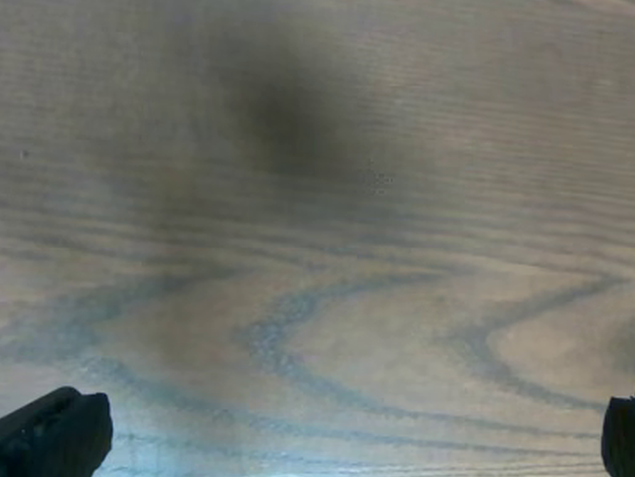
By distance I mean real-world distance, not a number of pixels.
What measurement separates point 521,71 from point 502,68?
0.01 m

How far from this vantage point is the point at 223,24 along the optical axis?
0.983 feet

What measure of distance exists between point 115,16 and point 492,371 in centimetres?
27.3

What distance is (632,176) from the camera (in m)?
0.32

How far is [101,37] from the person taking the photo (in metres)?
0.29

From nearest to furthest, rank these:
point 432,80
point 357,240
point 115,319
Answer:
point 115,319 < point 357,240 < point 432,80

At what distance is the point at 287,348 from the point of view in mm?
273

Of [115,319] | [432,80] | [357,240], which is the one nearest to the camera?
[115,319]

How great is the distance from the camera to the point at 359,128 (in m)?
0.30

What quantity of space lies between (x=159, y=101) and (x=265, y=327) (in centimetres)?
12.7

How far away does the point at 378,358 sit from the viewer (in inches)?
10.97

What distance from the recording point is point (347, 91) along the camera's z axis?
30.4cm

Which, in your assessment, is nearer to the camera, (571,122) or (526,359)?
(526,359)

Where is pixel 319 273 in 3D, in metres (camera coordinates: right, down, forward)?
(0.001, 0.018, 0.282)

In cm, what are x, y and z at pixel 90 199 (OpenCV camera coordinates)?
(-10.9, -1.9, 27.2)

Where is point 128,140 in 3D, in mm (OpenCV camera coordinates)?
(-93, -49, 280)

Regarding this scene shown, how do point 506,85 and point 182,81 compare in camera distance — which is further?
point 506,85

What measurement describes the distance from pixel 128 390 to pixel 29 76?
0.16 meters

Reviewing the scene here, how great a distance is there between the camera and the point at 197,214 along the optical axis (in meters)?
0.28

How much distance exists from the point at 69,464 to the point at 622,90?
36.2 centimetres

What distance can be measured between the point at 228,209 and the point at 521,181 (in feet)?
0.55

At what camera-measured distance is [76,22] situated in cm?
28.7

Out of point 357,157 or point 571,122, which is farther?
point 571,122
